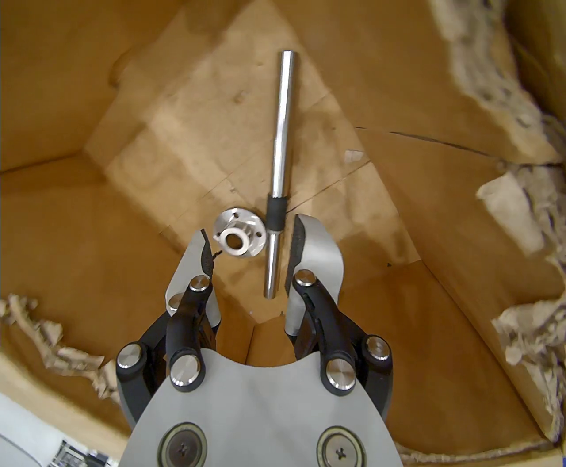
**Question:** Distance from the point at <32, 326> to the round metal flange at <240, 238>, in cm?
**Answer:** I get 15.4 cm.

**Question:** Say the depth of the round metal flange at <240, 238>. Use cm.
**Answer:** Roughly 21.2 cm.

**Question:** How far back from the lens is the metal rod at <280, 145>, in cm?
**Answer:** Close to 16.3 cm.

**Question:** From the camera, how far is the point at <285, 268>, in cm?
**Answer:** The point at <285, 268> sits about 23.8 cm away.

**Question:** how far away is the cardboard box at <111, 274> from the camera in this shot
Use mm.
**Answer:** Somewhere near 182 mm.

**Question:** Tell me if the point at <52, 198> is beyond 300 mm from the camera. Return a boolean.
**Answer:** false

